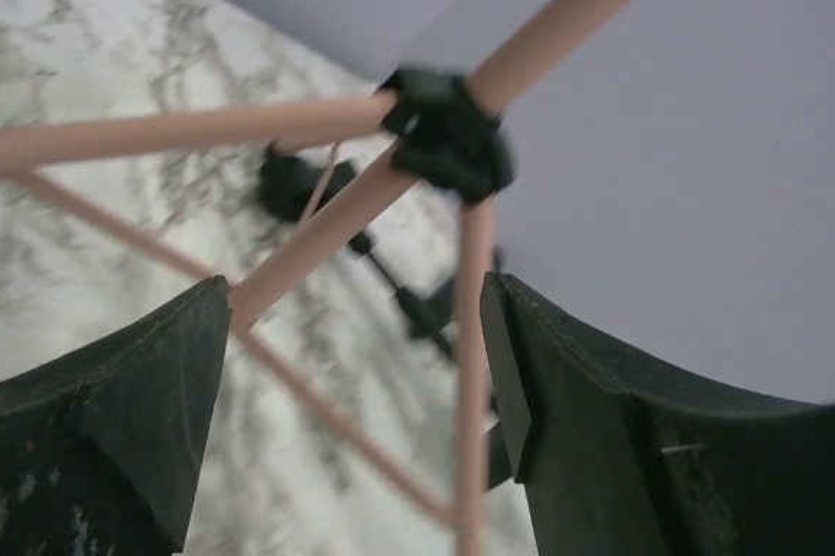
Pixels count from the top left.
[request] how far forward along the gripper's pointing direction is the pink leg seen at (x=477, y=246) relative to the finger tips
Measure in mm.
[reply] Approximately 53 mm.
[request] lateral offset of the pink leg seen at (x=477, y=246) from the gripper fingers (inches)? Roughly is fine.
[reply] Right: 2 in.
